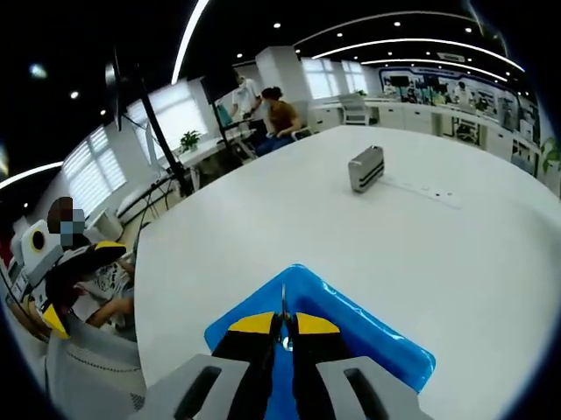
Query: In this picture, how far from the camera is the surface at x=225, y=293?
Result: 24.2 centimeters
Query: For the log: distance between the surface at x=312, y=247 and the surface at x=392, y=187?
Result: 22.2 centimeters
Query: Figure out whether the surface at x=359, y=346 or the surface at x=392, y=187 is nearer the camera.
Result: the surface at x=359, y=346
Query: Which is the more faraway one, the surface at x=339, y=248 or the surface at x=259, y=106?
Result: the surface at x=259, y=106
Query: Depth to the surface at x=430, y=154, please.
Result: 41.2 centimeters
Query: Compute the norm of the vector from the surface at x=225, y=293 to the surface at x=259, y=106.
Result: 232.0 centimeters
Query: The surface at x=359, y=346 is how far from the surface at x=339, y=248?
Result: 14.2 centimeters
